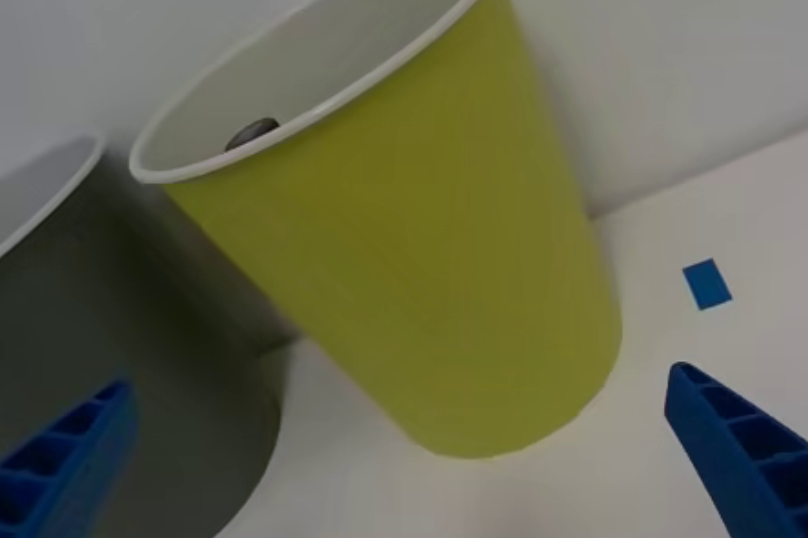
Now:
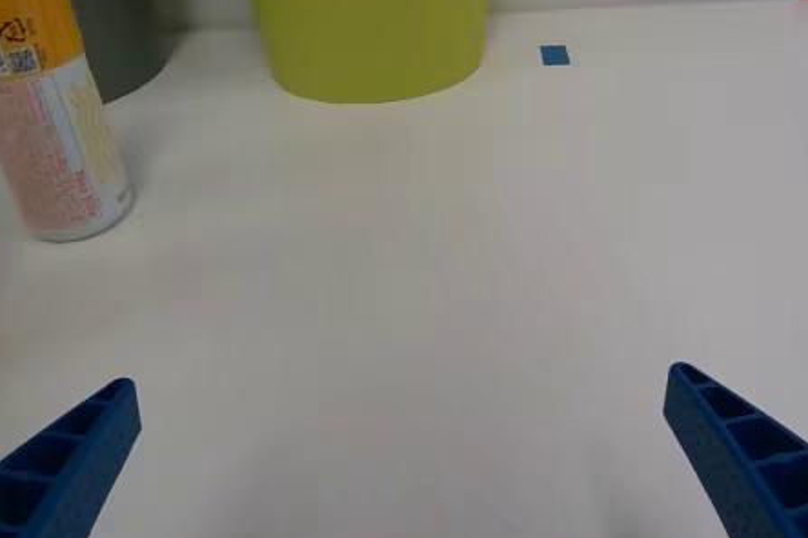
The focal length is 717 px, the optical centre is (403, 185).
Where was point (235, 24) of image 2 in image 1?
hidden
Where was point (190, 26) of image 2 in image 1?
[288, 336]
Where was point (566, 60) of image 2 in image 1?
[725, 293]
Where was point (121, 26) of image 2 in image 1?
[221, 432]
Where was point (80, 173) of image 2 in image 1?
out of view
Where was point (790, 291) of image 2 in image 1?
out of view
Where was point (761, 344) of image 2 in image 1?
out of view
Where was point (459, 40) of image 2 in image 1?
[590, 340]
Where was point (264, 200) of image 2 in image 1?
out of view
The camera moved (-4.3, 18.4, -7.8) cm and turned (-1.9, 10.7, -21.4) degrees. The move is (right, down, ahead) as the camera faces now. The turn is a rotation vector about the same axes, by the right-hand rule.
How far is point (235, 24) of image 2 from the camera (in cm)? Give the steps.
In image 1: hidden, so can't triangulate
Depth by eye: about 62.6 cm
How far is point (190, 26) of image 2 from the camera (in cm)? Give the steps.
In image 1: (288, 336)
Lens distortion: small
Corrected for the turn = (288, 336) rotated by (1.9, -10.7, 21.4) degrees = (103, 239)
Disparity in y = 239 - 26 = 213 px
Pixels from centre = 239 - 185 = 54 px
Depth = (focal length * move down - pixels from centre * move ahead) / disparity = (717 * 18.4 - 54 * (-7.8)) / 213 = (13192.8 - (-421.2)) / 213 = 13614 / 213 = 63.9 cm
